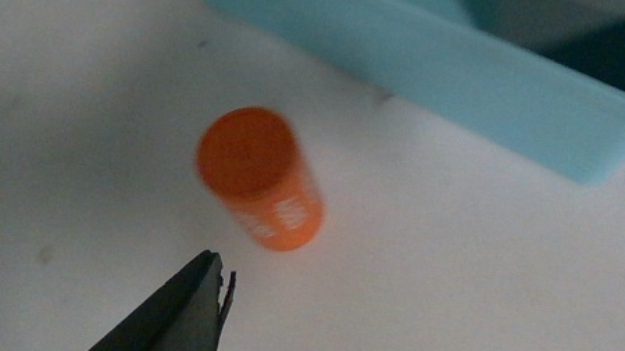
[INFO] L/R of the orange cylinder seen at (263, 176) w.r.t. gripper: left
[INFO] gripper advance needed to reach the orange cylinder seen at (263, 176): 12 centimetres
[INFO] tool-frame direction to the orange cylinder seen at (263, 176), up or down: down
